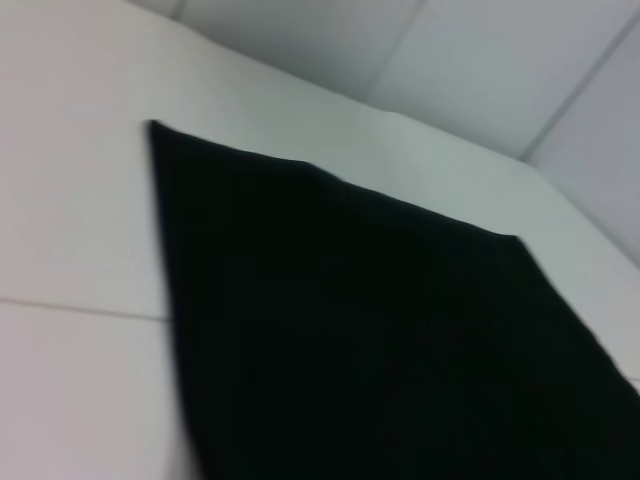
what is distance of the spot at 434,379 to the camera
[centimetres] roughly 48.3cm
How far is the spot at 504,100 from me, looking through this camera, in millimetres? roughly 1149mm
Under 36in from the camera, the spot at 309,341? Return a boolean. true
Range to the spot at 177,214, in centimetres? roughly 48.8cm
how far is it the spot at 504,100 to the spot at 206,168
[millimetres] roughly 764mm
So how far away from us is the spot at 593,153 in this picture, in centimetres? roughly 114.5cm
